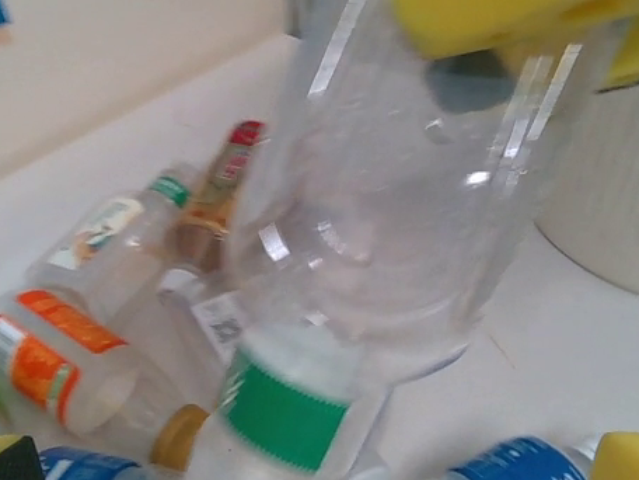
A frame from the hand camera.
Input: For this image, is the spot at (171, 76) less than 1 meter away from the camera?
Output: Yes
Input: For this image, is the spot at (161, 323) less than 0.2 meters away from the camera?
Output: No
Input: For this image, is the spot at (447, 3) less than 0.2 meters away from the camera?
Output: Yes
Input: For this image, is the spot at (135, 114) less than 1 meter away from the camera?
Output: Yes
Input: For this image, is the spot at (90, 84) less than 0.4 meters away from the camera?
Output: No
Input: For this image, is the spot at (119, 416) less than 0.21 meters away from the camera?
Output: No
